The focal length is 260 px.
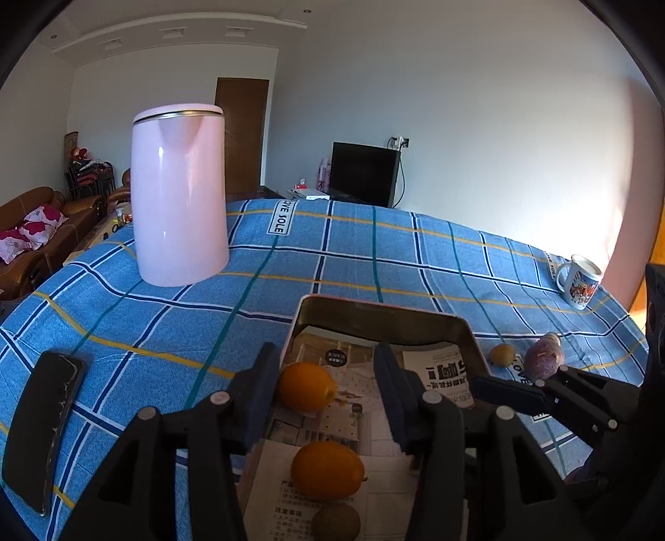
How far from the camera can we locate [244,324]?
232 mm

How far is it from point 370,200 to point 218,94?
3.316m

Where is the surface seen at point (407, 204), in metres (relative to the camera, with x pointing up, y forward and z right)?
(0.566, 1.658, 0.577)

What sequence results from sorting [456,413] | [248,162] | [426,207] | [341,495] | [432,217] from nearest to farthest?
[456,413]
[341,495]
[432,217]
[426,207]
[248,162]

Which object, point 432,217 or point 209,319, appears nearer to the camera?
point 209,319

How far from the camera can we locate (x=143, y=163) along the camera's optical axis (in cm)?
20.0

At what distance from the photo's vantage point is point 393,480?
12.1 centimetres

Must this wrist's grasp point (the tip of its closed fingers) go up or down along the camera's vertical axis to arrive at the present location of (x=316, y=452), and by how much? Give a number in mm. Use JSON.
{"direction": "down", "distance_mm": 50}

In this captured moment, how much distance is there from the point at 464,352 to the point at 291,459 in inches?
6.44

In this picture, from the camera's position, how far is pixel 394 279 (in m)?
0.349

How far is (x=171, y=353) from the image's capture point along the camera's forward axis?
182mm

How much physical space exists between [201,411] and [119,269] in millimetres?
317

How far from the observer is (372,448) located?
0.142 meters

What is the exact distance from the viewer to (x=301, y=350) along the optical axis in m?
0.211

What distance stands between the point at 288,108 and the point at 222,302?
144.45 inches

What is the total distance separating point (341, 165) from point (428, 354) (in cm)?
199.1

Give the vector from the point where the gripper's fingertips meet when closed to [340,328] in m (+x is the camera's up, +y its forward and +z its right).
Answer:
(-0.004, 0.097, 0.014)

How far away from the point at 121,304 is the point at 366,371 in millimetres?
277

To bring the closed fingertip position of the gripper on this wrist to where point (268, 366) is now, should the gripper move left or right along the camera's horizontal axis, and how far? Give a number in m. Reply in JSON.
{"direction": "left", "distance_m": 0.023}

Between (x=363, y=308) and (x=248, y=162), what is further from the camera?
(x=248, y=162)

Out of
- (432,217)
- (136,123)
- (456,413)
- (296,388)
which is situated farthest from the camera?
(432,217)

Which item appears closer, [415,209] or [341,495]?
[341,495]

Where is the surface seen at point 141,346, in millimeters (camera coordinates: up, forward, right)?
(-56, 181, -166)

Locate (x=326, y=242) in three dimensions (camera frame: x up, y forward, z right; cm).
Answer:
(6.6, 39.5, 0.2)

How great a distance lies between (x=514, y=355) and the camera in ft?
0.673

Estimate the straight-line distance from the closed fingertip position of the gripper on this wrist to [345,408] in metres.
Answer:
0.069

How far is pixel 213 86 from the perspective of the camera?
2.760 meters
